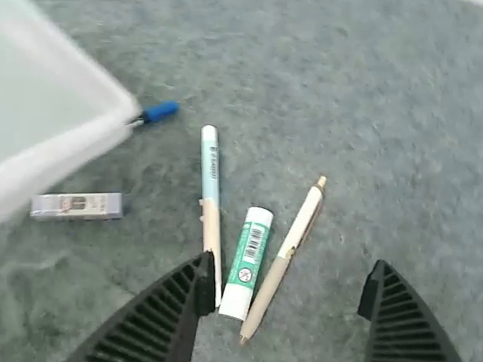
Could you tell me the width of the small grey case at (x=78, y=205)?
1.8 cm
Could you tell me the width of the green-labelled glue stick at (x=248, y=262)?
2.0 cm
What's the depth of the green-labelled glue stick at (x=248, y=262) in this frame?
29.3 cm
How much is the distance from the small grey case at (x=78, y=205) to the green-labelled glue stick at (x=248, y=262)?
13.1 cm
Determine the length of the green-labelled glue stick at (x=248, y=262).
8.4 cm
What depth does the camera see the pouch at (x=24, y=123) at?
31.4 cm
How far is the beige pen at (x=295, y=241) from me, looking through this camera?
30.3 cm
